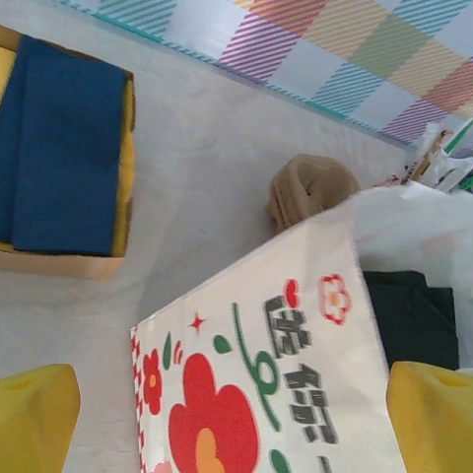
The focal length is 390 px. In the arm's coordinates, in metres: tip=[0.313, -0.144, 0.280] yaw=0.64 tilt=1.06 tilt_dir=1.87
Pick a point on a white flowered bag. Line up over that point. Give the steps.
White flowered bag: at (244, 326)
Going straight down, the gripper lands at: (51, 431)
Offset right in the picture ≈ 0.041 m
Offset up in the picture ≈ 0.035 m
Picture right, in the arm's axes = (cos(yaw), sin(yaw)) = (cos(0.64), sin(0.64)) = (0.802, 0.597)
Picture up, in the arm's axes = (-sin(yaw), cos(yaw)) = (-0.597, 0.802)
Move = offset right × picture right + offset up × picture up = 0.041 × (0.802, 0.597) + 0.035 × (-0.597, 0.802) = (0.012, 0.053) m
Goal = tip + move = (0.313, -0.144) + (0.012, 0.053) = (0.325, -0.091) m
Length of the move = √(0.012² + 0.053²) = 0.054 m
Lined up to begin with (within 0.02 m)? 0.054 ≥ 0.02, so no
